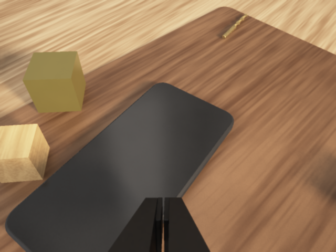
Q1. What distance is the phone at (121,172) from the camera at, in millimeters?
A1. 178 mm

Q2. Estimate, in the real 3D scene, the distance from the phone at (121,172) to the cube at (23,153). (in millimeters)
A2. 60 mm

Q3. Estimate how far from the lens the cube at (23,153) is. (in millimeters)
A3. 164 mm

